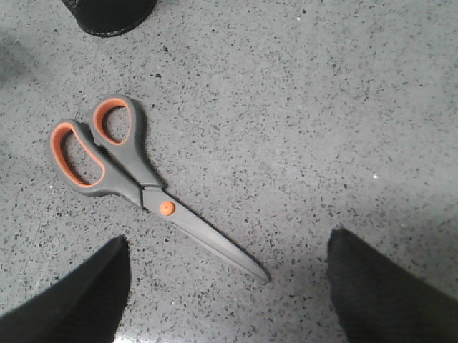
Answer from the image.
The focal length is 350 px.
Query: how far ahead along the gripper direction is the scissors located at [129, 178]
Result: approximately 5.3 in
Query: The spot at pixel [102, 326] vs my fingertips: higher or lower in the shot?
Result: lower
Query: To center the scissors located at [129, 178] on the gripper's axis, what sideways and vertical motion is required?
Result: left 2.8 in, down 1.1 in
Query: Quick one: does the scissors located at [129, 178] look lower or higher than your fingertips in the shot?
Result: higher
